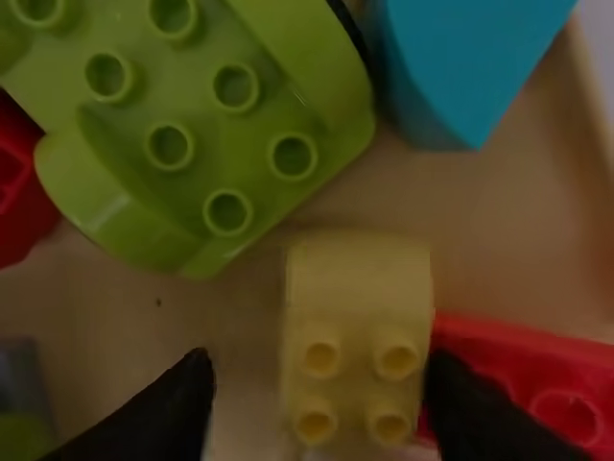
### Which way must the green studded plastic block at pixel (196,124) move to reach the small yellow two-by-two-stud plastic block at pixel (356,288), left or right?
right

### Which direction on screen, down or up, brings the green studded plastic block at pixel (196,124) to the small yellow two-by-two-stud plastic block at pixel (356,288)?
down

